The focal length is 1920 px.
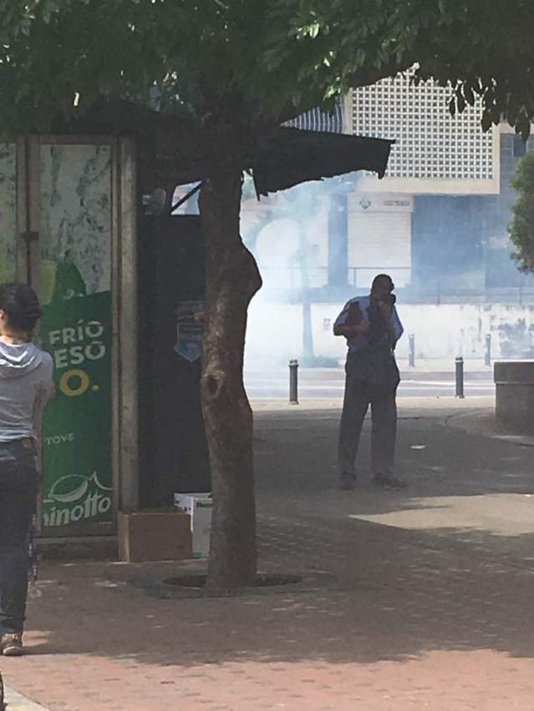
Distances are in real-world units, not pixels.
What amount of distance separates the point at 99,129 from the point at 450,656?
15.3 feet

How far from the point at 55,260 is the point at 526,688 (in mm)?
5050

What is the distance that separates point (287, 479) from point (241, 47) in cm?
912

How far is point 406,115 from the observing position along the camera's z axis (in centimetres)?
6475

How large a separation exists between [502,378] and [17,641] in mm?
16605

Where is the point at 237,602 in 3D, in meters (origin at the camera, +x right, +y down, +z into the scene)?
(-0.15, 1.30, 10.08)

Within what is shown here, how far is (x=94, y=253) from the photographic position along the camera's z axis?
11.8 metres

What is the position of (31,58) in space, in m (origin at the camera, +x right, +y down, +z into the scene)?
(-1.10, -1.39, 8.98)

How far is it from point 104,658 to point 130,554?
317cm

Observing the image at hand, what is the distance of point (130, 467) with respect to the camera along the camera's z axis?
11828mm

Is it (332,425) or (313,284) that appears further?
(313,284)

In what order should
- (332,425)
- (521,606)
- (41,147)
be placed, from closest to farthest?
(521,606) → (41,147) → (332,425)

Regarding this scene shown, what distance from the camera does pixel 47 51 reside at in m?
9.00

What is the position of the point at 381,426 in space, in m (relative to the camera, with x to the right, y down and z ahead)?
(1.00, 0.62, 16.81)

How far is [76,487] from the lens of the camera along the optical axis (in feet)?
38.8

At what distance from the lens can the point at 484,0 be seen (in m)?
8.19

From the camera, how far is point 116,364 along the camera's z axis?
11.8 metres

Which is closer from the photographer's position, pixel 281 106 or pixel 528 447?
pixel 281 106

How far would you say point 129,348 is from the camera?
38.8ft

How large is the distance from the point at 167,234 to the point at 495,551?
2.96 meters

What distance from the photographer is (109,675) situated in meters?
8.06

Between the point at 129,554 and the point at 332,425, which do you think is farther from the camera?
the point at 332,425

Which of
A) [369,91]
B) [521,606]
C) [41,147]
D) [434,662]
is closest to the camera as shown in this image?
[434,662]
